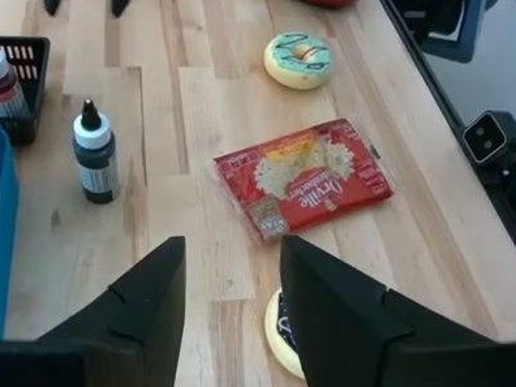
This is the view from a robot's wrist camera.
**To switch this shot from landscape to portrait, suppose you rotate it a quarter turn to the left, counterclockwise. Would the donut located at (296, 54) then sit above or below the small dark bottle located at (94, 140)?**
above

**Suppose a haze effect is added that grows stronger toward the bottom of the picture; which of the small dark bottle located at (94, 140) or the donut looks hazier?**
the small dark bottle

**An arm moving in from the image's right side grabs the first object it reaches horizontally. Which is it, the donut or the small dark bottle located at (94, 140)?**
the donut

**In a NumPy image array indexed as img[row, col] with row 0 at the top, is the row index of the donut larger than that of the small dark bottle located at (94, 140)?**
no

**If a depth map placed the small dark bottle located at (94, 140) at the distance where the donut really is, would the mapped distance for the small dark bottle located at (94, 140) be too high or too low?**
too high

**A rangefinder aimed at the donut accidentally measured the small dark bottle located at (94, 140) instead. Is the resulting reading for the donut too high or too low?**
too low

